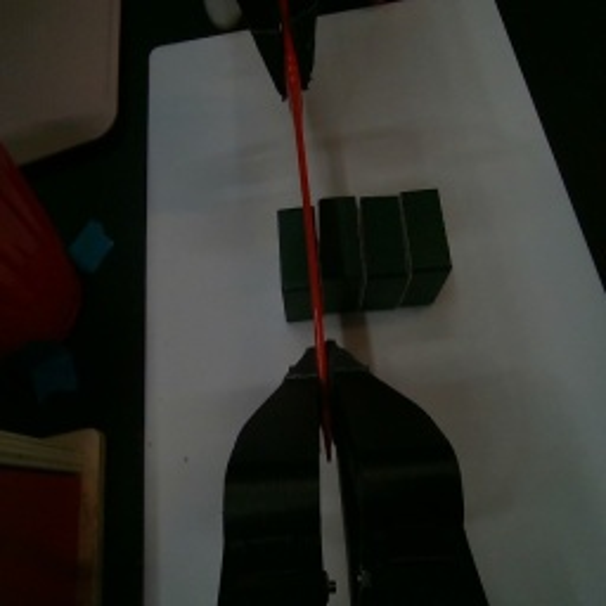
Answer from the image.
Is pixel x=263, y=391 further away from the camera than pixel x=62, y=102?
No
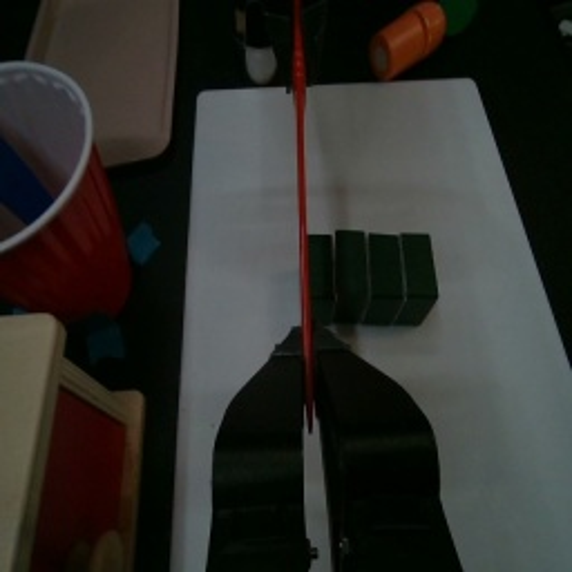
Is pixel x=316, y=358 further away from the camera than pixel x=383, y=318?
No
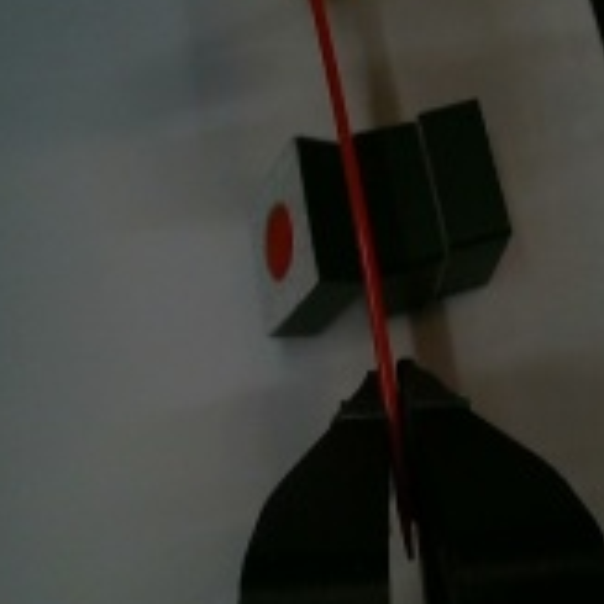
Is pixel x=20, y=439 further away from the camera than pixel x=424, y=250?
Yes
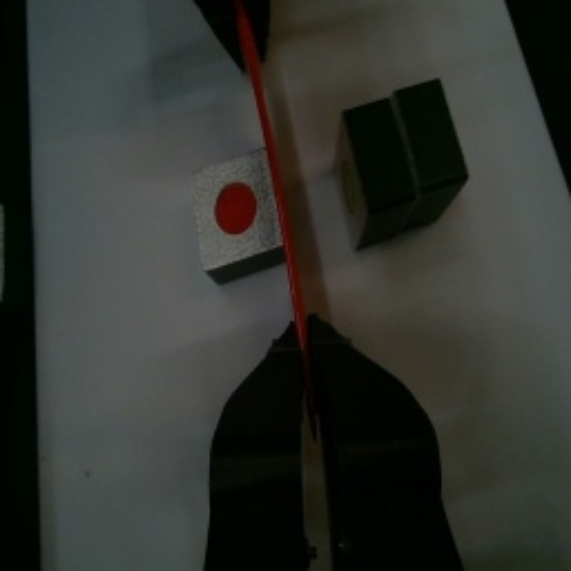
Is pixel x=362, y=456 further away from the camera than pixel x=92, y=192?
No
